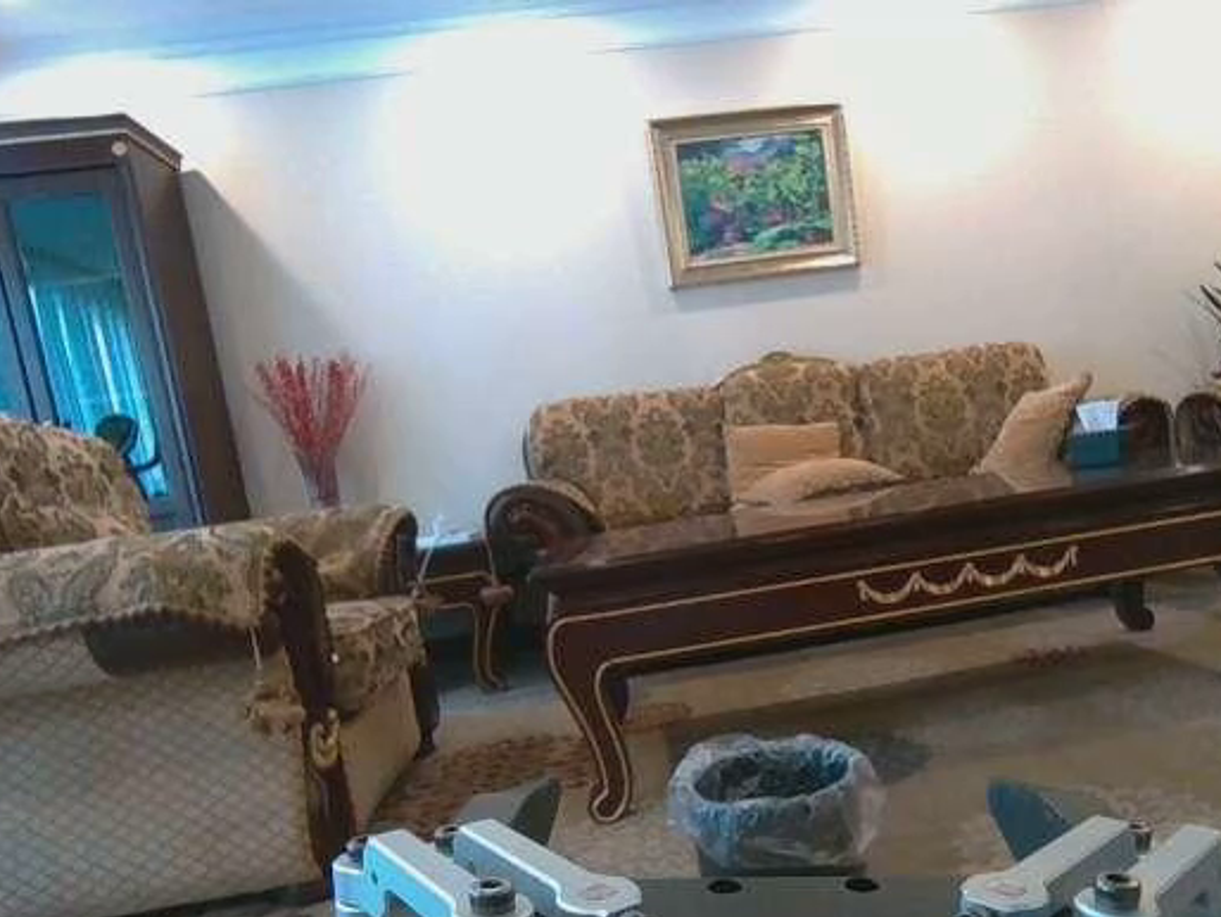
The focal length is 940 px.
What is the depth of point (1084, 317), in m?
4.033
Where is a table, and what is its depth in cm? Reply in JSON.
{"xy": [958, 571], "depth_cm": 185.8}
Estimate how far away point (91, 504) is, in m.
2.106
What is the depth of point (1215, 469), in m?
1.870
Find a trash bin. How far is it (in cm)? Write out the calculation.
Location: (775, 801)
Opposite edges: (668, 805), (882, 805)
Apparent size = 882 - 668 = 214 px
Physical size ~ 27.3 cm
Distance = focal length * physical size / apparent size = 940 * 27.3 / 214 = 119.9 cm
